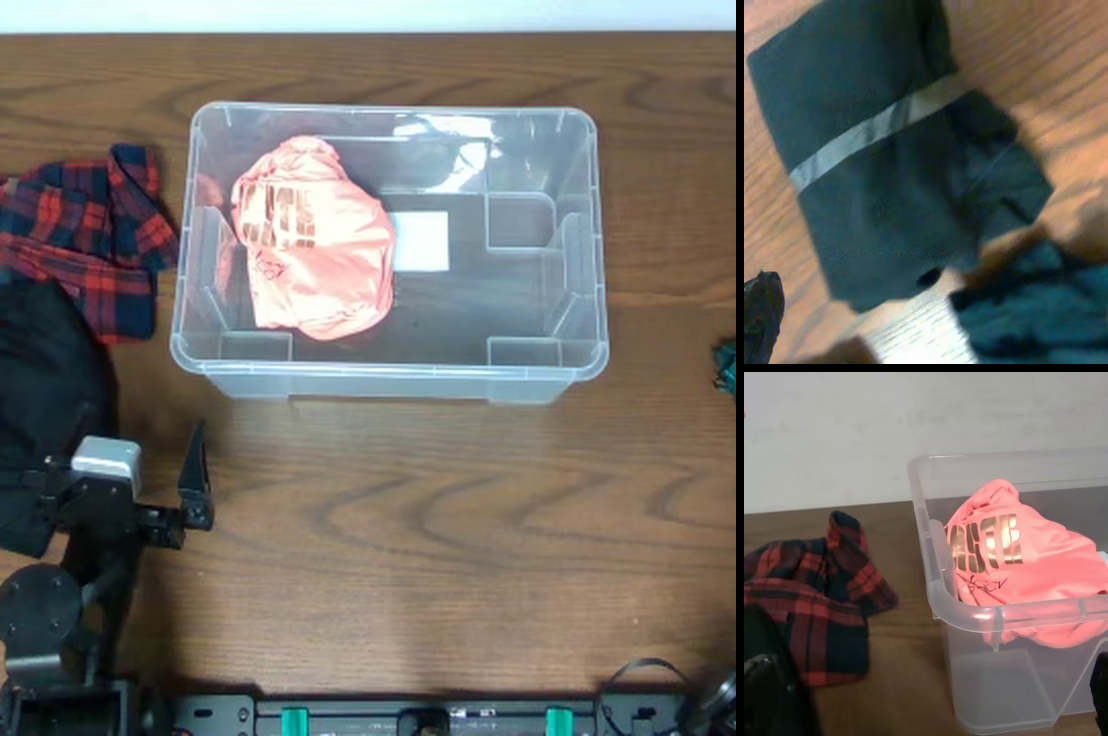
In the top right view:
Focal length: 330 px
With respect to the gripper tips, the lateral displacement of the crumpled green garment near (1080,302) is 7.5cm to the right.
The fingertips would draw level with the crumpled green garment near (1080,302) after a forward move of 6.5cm.
